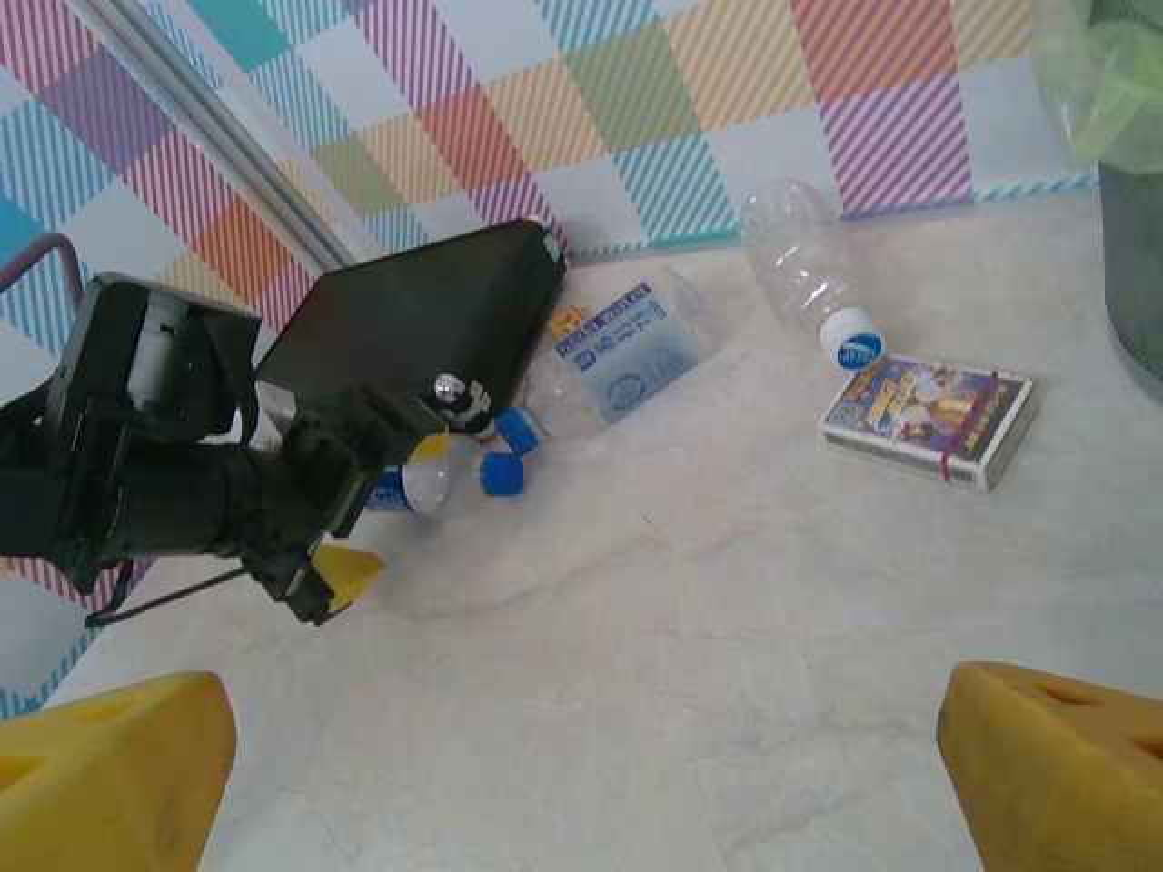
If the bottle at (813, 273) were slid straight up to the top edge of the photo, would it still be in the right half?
Yes
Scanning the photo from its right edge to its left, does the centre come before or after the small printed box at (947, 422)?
After
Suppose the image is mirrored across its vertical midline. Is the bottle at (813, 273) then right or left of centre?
Left
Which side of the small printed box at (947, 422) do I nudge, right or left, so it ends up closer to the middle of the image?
Right
